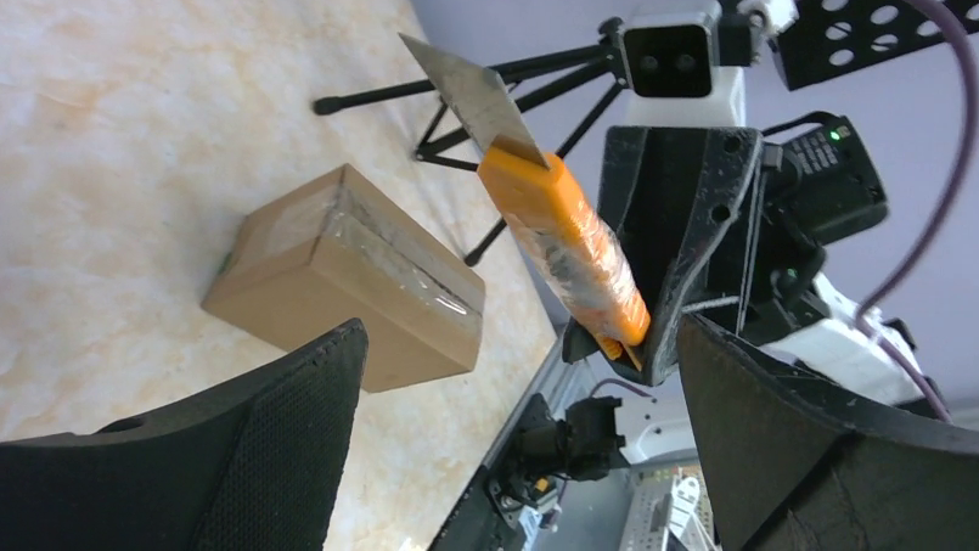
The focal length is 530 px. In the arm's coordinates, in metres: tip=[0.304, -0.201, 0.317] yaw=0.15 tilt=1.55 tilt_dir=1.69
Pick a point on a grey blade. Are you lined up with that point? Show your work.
Grey blade: pixel (471, 85)
Spot straight below the gripper: (54, 485)
Offset right in the image ≈ -0.064 m (measured in the arm's xy plane; from this camera angle, the point appears right of the landing spot)
Offset up in the image ≈ 0.013 m
Image right, in the arm's axes = (cos(yaw), sin(yaw)) = (cos(0.15), sin(0.15)) = (0.989, 0.149)
Image up, in the arm's axes = (-sin(yaw), cos(yaw)) = (-0.149, 0.989)
Move = offset right × image right + offset up × image up = -0.064 × (0.989, 0.149) + 0.013 × (-0.149, 0.989) = (-0.065, 0.003) m
Target = tip + move = (0.304, -0.201) + (-0.065, 0.003) = (0.239, -0.198) m
Length of the move = √((-0.065)² + 0.003²) = 0.065 m
Lined up (within 0.02 m)? 0.065 ≥ 0.02, so no
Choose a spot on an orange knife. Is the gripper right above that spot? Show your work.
Orange knife: pixel (560, 231)
Spot straight below the gripper: (54, 485)
Offset right in the image ≈ -0.020 m (measured in the arm's xy plane; from this camera angle, the point appears right of the landing spot)
Offset up in the image ≈ 0.009 m
Image right, in the arm's axes = (cos(yaw), sin(yaw)) = (cos(0.15), sin(0.15)) = (0.989, 0.149)
Image up, in the arm's axes = (-sin(yaw), cos(yaw)) = (-0.149, 0.989)
Move = offset right × image right + offset up × image up = -0.020 × (0.989, 0.149) + 0.009 × (-0.149, 0.989) = (-0.021, 0.006) m
Target = tip + move = (0.304, -0.201) + (-0.021, 0.006) = (0.283, -0.195) m
Length of the move = √((-0.021)² + 0.006²) = 0.022 m
Lined up (within 0.02 m)? 0.022 ≥ 0.02, so no
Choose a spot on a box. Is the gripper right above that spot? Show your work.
Box: pixel (335, 259)
Spot straight below the gripper: (54, 485)
Offset right in the image ≈ 0.049 m
Offset up in the image ≈ 0.134 m
Image right, in the arm's axes = (cos(yaw), sin(yaw)) = (cos(0.15), sin(0.15)) = (0.989, 0.149)
Image up, in the arm's axes = (-sin(yaw), cos(yaw)) = (-0.149, 0.989)
Move = offset right × image right + offset up × image up = 0.049 × (0.989, 0.149) + 0.134 × (-0.149, 0.989) = (0.028, 0.140) m
Target = tip + move = (0.304, -0.201) + (0.028, 0.140) = (0.332, -0.061) m
Length of the move = √(0.028² + 0.140²) = 0.143 m
Lined up (within 0.02 m)? 0.143 ≥ 0.02, so no
